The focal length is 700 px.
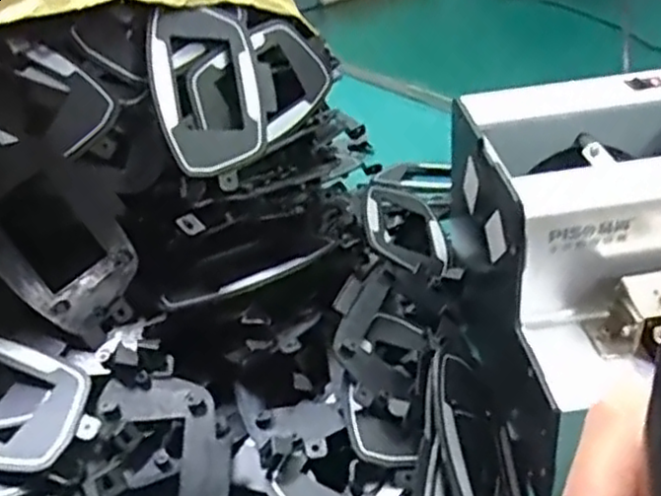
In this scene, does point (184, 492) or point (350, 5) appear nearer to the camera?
point (184, 492)

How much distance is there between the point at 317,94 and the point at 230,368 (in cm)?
18.2

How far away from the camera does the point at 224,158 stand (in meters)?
0.378

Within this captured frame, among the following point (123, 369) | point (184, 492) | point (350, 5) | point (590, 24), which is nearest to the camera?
point (184, 492)

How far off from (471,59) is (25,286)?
96.9 cm

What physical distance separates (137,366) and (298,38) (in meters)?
0.220

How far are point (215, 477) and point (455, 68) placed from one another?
1026 mm

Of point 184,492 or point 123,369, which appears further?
point 123,369

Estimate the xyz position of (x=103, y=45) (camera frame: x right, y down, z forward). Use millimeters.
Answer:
(-123, -109, 384)

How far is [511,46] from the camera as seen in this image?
3.599ft

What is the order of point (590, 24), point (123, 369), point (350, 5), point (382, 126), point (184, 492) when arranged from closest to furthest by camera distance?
1. point (184, 492)
2. point (123, 369)
3. point (382, 126)
4. point (590, 24)
5. point (350, 5)

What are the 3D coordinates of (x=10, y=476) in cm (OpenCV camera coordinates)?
(-13.9, 10.0, 31.1)

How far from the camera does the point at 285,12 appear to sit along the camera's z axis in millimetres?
458

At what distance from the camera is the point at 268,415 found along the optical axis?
0.339 m

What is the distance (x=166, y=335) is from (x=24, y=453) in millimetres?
80

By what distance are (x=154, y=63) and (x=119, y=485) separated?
8.29 inches

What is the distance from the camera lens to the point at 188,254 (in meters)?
0.402

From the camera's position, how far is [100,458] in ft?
1.054

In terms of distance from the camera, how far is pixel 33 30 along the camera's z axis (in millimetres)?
370

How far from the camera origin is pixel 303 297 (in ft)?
1.281

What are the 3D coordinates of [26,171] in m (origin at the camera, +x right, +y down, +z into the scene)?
(-0.152, -0.038, 0.357)

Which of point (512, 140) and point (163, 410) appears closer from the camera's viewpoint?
point (163, 410)

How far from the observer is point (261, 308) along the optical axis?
0.362 meters
